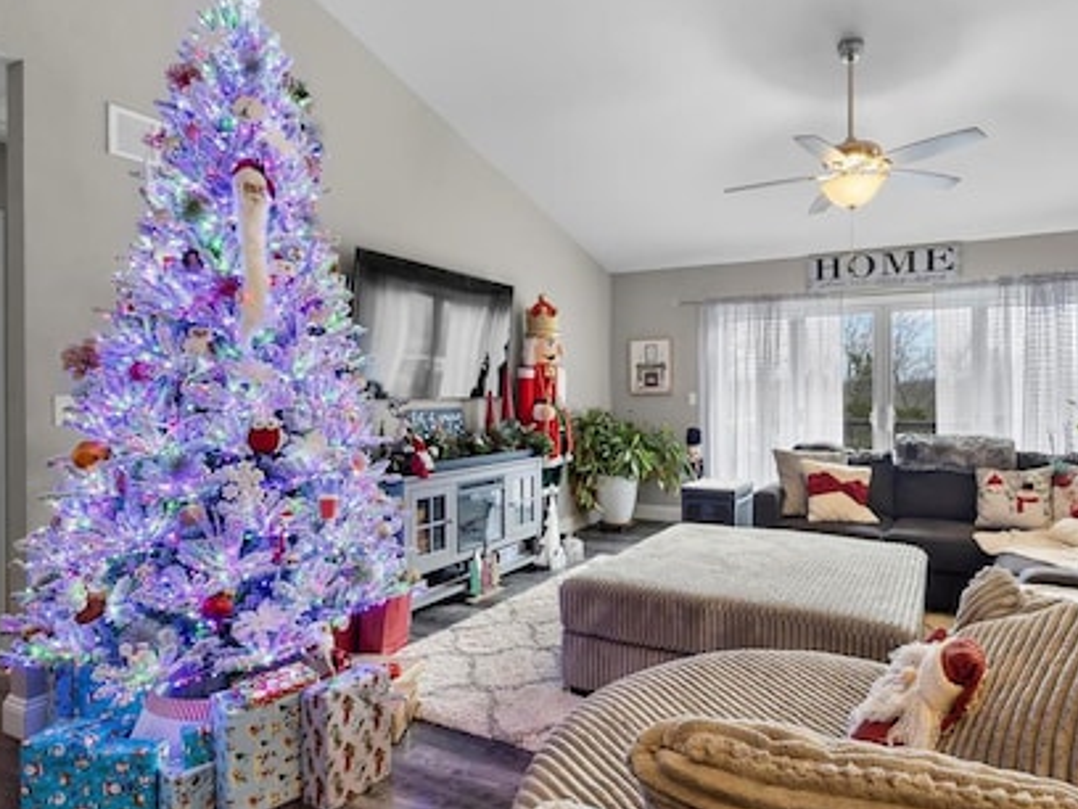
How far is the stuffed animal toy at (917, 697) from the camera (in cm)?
112.1
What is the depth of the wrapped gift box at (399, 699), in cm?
255.1
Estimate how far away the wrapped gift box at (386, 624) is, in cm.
297.3
